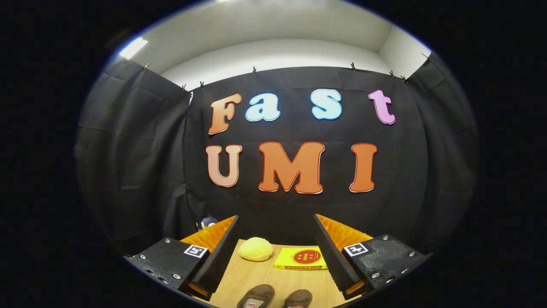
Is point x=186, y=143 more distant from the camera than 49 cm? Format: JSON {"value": true}
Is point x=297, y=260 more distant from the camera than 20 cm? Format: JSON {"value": true}
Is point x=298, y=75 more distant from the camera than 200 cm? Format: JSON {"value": false}
